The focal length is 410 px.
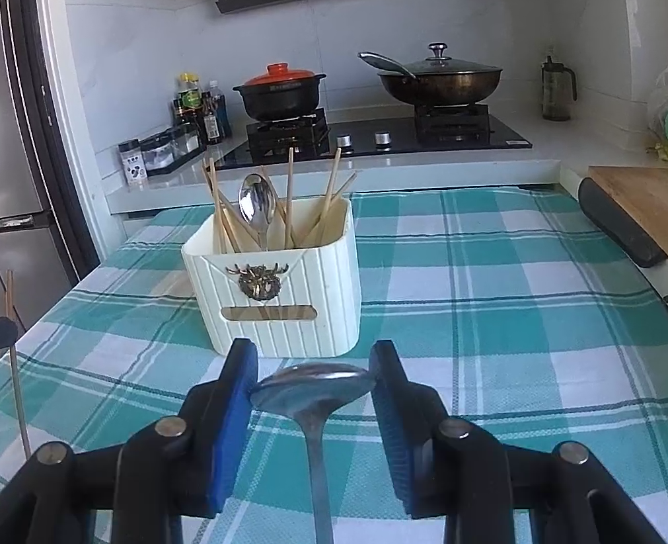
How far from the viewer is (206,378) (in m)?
0.396

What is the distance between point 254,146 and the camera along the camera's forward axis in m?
1.004

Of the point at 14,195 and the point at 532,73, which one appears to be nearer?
the point at 14,195

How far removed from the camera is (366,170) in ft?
2.503

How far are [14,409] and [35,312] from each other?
96.3 centimetres

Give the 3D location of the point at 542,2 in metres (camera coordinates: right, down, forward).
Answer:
(0.685, -0.834, 0.959)

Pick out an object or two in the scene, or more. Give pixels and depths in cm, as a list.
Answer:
- metal spoon (314, 390): 11.9 cm

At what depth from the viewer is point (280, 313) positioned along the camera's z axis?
386 mm

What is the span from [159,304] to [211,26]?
3.568 ft

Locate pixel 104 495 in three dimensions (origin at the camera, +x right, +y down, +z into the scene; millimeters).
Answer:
(-42, 43, 59)

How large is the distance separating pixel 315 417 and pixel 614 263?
52.2 cm

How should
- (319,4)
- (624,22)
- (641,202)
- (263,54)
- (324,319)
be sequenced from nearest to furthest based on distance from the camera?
(324,319)
(641,202)
(624,22)
(319,4)
(263,54)

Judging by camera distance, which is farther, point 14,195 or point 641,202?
point 14,195

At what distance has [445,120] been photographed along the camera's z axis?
0.901m

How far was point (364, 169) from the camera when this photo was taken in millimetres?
767

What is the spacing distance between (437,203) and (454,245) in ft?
0.492

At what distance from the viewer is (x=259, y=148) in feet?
3.271

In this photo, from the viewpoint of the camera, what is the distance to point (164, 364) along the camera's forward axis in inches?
16.56
